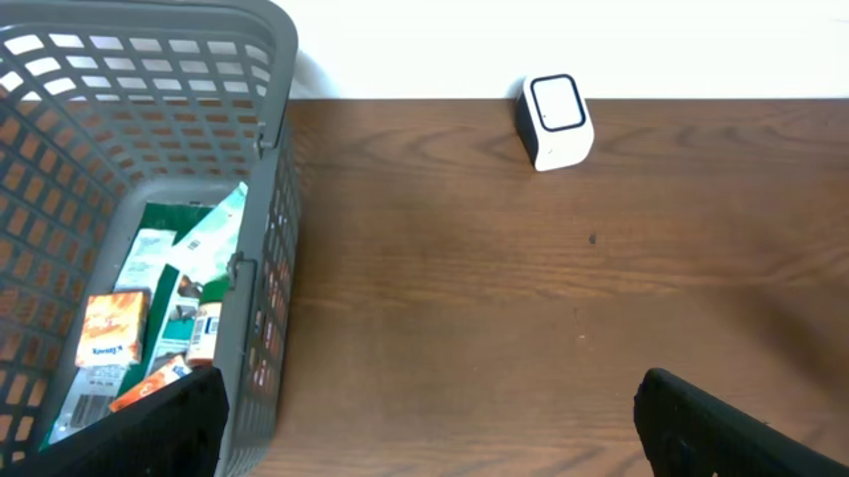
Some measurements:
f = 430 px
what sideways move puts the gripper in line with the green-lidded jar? 22.0 cm to the left
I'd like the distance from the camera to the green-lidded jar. 41.8 cm
